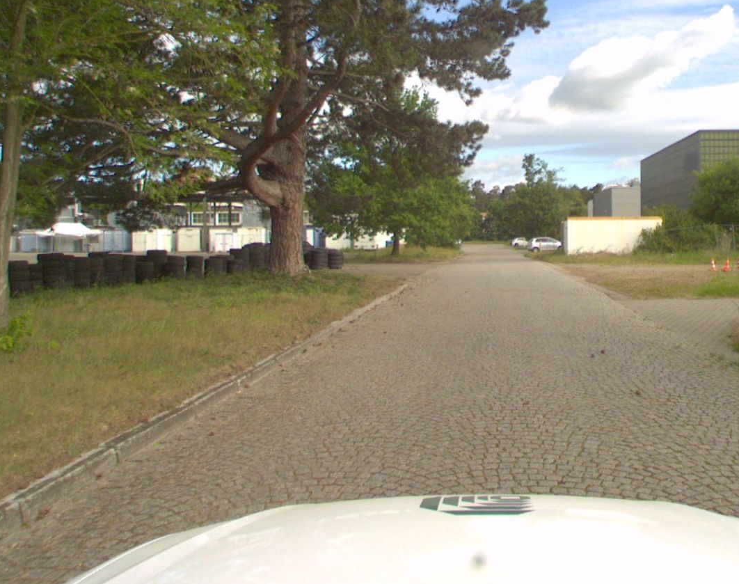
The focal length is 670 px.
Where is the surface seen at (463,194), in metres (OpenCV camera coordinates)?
(6.51, -6.47, 44.62)

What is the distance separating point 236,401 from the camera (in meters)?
7.23

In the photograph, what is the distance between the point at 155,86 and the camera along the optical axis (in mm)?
8508

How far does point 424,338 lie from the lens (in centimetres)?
1048

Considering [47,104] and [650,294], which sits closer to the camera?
[47,104]

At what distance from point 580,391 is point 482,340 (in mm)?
3627

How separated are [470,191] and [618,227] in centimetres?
1012

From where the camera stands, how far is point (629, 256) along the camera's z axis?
39.3 m

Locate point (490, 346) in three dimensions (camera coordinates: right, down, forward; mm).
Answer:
(1759, 767, 9503)

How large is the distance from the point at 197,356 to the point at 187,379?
110 centimetres

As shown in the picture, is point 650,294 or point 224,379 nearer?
point 224,379

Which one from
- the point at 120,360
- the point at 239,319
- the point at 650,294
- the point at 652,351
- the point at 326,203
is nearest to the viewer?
the point at 120,360

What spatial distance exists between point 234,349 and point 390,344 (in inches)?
92.9

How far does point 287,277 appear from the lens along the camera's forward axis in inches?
773

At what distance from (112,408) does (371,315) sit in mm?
8475

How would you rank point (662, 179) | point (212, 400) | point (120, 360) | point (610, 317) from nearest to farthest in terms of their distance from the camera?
point (212, 400)
point (120, 360)
point (610, 317)
point (662, 179)

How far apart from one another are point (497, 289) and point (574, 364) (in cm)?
1229

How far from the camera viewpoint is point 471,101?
19374mm

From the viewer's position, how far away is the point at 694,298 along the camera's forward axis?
51.9ft

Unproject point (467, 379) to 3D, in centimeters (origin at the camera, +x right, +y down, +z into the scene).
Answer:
(110, 93, 733)

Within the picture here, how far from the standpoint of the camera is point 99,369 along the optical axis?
7261 mm

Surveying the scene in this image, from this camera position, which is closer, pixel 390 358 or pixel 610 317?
pixel 390 358

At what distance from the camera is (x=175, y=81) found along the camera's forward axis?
896 centimetres
